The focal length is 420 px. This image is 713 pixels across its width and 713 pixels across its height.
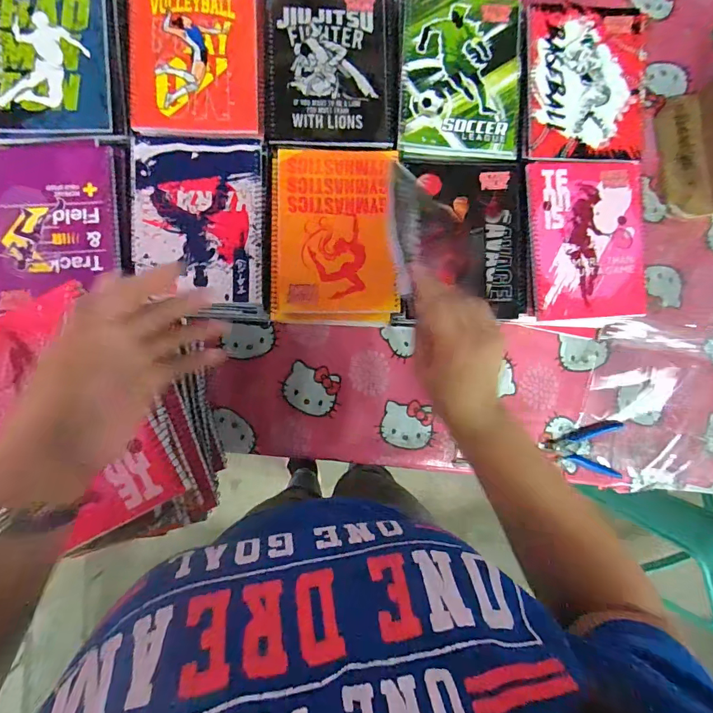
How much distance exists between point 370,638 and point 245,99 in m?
0.565

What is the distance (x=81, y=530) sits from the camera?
34.9 cm

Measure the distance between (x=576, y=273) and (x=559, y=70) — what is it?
25.9cm

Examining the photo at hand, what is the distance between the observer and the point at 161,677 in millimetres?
201

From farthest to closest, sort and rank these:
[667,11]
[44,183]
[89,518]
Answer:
[667,11]
[44,183]
[89,518]

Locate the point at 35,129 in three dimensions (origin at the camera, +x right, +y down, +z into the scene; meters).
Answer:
(-0.379, -0.268, 0.494)

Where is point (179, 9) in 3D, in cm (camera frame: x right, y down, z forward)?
(-21.3, -41.6, 50.3)

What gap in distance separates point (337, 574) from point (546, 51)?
0.639m

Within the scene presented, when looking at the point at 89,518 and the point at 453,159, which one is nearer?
the point at 89,518

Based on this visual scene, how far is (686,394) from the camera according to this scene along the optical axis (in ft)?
2.176

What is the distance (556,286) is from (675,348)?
0.274 meters

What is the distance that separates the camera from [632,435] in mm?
654

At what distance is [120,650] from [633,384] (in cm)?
70.0

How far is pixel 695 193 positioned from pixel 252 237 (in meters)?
0.669

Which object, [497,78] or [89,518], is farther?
[497,78]

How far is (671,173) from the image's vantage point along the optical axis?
2.135ft

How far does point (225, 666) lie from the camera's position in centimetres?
20.6

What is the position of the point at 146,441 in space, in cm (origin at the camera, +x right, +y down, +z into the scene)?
(-17.6, 7.1, 35.2)

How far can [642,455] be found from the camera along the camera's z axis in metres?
0.659

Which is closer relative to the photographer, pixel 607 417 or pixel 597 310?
pixel 597 310

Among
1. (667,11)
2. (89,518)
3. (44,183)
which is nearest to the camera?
(89,518)

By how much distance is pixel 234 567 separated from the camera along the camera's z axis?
25.8 cm

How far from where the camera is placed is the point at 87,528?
13.81 inches
